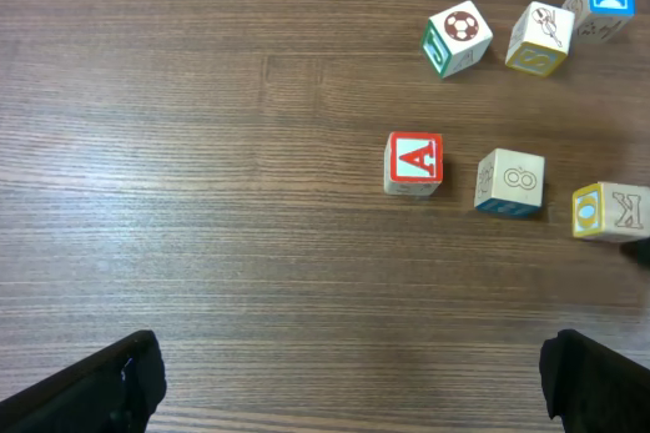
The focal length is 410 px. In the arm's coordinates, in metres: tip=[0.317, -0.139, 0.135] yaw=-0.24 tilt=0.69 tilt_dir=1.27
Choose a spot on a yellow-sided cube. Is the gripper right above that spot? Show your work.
Yellow-sided cube: at (611, 214)
Where the gripper would land: (345, 324)
Error right in the picture ≈ 0.150 m
Error up in the picture ≈ 0.063 m
Picture right, in the arm's axes = (cos(yaw), sin(yaw)) = (cos(-0.24), sin(-0.24)) = (0.971, -0.238)
Picture up, in the arm's axes = (-sin(yaw), cos(yaw)) = (0.238, 0.971)
Move = error right × picture right + error up × picture up = 0.150 × (0.971, -0.238) + 0.063 × (0.238, 0.971) = (0.161, 0.025) m
Target = tip + move = (0.317, -0.139) + (0.161, 0.025) = (0.478, -0.114) m
Distance to move = √(0.161² + 0.025²) = 0.163 m
Lined up (within 0.02 m)? 0.163 ≥ 0.02, so no
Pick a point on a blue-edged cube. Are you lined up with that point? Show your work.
Blue-edged cube: at (600, 3)
Where the gripper would land: (345, 324)
Error right in the picture ≈ 0.158 m
Error up in the picture ≈ 0.199 m
Picture right, in the arm's axes = (cos(yaw), sin(yaw)) = (cos(-0.24), sin(-0.24)) = (0.971, -0.238)
Picture up, in the arm's axes = (-sin(yaw), cos(yaw)) = (0.238, 0.971)
Move = error right × picture right + error up × picture up = 0.158 × (0.971, -0.238) + 0.199 × (0.238, 0.971) = (0.201, 0.156) m
Target = tip + move = (0.317, -0.139) + (0.201, 0.156) = (0.518, 0.017) m
Distance to move = √(0.201² + 0.156²) = 0.254 m
Lined up (within 0.02 m)? 0.254 ≥ 0.02, so no
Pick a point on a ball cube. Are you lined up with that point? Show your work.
Ball cube: at (509, 194)
Where the gripper would land: (345, 324)
Error right in the picture ≈ 0.090 m
Error up in the picture ≈ 0.073 m
Picture right, in the arm's axes = (cos(yaw), sin(yaw)) = (cos(-0.24), sin(-0.24)) = (0.971, -0.238)
Picture up, in the arm's axes = (-sin(yaw), cos(yaw)) = (0.238, 0.971)
Move = error right × picture right + error up × picture up = 0.090 × (0.971, -0.238) + 0.073 × (0.238, 0.971) = (0.105, 0.049) m
Target = tip + move = (0.317, -0.139) + (0.105, 0.049) = (0.422, -0.090) m
Distance to move = √(0.105² + 0.049²) = 0.116 m
Lined up (within 0.02 m)? 0.116 ≥ 0.02, so no
